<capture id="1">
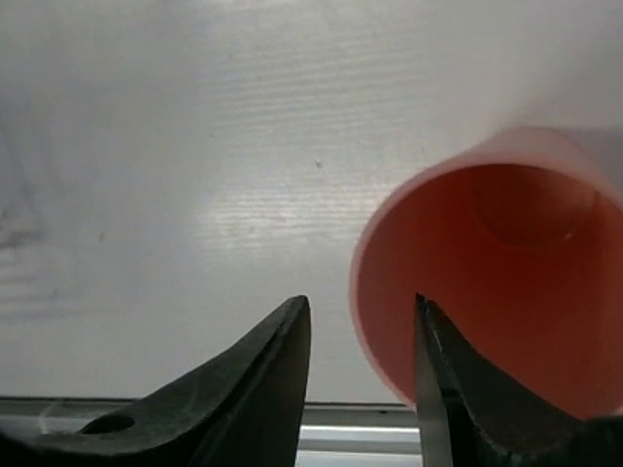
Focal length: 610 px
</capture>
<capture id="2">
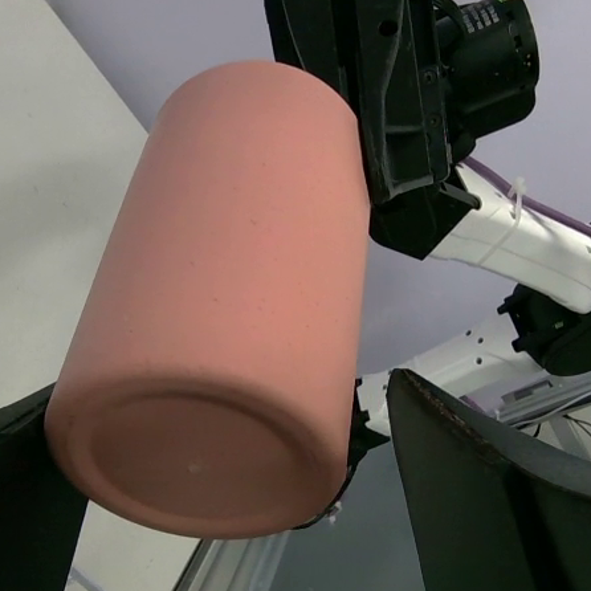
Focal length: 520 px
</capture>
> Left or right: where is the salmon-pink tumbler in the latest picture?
left
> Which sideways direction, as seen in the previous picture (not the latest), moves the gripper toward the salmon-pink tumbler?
right
